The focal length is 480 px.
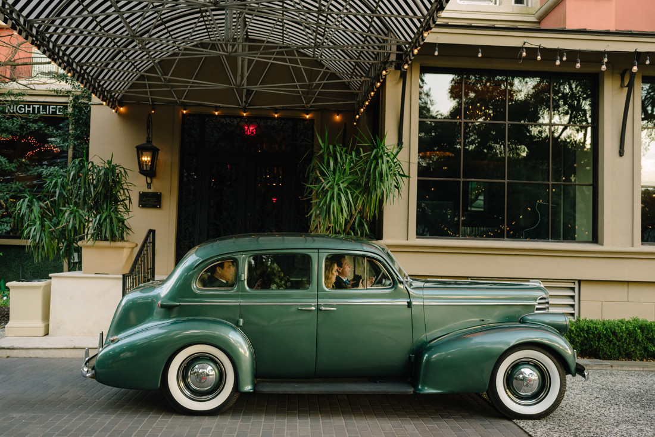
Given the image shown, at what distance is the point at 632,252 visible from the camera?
771cm

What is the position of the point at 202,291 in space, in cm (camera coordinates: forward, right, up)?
(475, -124, -72)

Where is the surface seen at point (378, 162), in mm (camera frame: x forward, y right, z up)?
(7047, 748, 818)

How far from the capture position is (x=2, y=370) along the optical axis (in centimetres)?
598

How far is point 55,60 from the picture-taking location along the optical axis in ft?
23.1

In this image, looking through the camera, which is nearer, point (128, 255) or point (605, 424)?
point (605, 424)

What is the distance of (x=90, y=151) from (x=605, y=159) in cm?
952

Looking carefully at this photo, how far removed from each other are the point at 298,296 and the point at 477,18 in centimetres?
742

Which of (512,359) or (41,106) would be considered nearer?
(512,359)

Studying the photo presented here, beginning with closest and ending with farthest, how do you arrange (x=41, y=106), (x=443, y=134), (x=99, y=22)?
(x=99, y=22) < (x=443, y=134) < (x=41, y=106)

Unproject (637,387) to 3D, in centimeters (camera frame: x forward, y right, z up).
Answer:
(586, 379, -206)

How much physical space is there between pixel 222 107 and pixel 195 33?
1.50 metres

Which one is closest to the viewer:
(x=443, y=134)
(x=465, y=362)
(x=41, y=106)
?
(x=465, y=362)

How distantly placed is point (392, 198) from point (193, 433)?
14.7ft

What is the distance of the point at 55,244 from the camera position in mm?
7781

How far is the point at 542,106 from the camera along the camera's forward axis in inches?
326

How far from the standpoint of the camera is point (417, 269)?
767 cm

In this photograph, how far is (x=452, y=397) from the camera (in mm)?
5355

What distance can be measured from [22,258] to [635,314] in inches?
495

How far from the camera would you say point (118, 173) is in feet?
25.4

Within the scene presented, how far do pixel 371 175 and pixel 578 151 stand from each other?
393cm

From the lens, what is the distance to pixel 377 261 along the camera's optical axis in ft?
16.1
